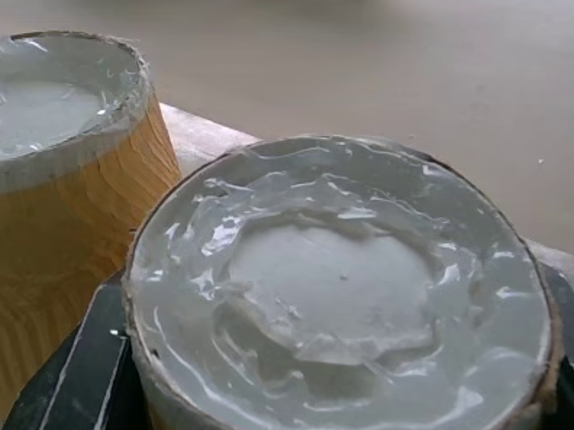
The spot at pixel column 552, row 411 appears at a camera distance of 2.5 inches.
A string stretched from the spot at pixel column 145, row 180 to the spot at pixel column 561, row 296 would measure 2.7 inches.
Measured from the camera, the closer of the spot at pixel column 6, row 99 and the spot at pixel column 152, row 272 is the spot at pixel column 152, row 272.
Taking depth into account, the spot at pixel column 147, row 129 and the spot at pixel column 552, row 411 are 2.9 inches apart.
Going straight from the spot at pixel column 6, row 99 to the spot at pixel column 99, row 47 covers 0.8 inches.
